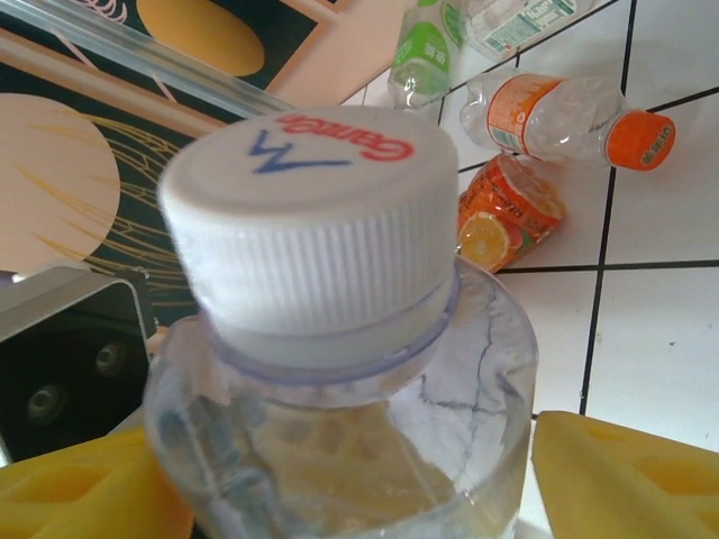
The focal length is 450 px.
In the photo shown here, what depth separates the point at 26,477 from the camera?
0.066 meters

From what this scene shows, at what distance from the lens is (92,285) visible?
0.385 feet

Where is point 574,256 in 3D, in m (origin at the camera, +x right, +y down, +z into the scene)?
(0.143, -0.012, 0.294)

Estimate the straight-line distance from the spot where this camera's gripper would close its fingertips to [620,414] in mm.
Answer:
212

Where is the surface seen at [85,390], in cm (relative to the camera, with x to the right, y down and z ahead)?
(-7.3, 3.1, 11.7)

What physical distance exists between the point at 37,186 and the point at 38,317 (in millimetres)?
651

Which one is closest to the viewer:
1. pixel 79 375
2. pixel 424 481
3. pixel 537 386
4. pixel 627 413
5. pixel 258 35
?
pixel 424 481

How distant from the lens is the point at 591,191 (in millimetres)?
295

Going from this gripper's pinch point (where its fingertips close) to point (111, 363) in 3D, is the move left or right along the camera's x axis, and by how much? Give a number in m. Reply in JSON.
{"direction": "left", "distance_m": 0.072}

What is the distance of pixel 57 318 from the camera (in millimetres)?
107

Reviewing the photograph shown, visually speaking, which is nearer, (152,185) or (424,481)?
(424,481)

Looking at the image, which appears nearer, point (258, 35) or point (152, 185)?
point (258, 35)

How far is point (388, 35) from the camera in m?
0.554

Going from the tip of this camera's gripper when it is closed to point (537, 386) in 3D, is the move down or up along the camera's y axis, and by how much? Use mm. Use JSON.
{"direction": "down", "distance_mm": 40}

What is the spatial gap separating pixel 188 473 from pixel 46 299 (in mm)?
75

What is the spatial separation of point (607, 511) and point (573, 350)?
0.233 metres

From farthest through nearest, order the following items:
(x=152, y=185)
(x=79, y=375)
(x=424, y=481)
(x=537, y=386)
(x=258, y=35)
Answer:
(x=152, y=185) > (x=258, y=35) > (x=537, y=386) > (x=79, y=375) > (x=424, y=481)

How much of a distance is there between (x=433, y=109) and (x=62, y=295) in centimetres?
43.4

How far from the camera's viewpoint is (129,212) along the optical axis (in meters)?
0.672

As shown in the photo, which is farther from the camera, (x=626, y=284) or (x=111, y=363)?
(x=626, y=284)

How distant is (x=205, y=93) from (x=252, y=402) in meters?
0.766

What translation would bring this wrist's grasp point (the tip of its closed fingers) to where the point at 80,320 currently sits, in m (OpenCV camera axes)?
(-0.074, -0.022, 0.020)

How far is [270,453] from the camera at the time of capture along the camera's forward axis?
2.37 inches

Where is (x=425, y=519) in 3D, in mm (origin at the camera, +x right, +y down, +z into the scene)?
(9, 35, 63)

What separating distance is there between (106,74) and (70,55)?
0.160ft

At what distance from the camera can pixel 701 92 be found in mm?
250

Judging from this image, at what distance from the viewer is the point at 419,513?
63 mm
